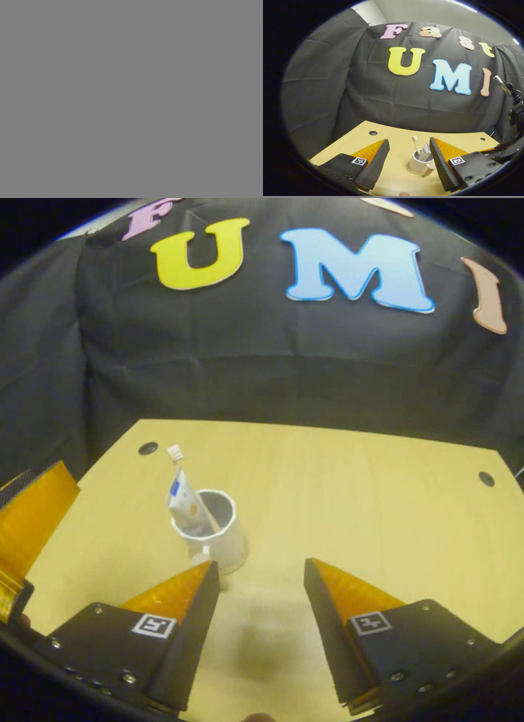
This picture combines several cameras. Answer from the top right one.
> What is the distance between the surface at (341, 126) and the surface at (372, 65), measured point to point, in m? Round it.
About 0.96 m
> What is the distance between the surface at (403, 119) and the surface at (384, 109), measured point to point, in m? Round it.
About 0.21 m
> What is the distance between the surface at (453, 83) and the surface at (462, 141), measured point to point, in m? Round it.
About 0.60 m
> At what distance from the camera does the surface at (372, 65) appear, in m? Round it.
About 0.90 m
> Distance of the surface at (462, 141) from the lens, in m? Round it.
About 0.42 m
